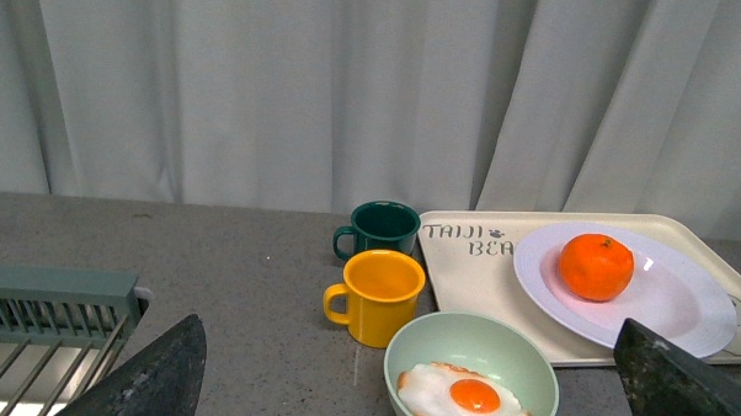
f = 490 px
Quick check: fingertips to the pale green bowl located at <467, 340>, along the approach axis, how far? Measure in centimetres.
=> 25.7 cm.
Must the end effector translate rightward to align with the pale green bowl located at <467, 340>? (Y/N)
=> Y.
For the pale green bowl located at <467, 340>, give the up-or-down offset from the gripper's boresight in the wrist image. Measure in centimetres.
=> 22.7 cm down relative to the gripper axis.
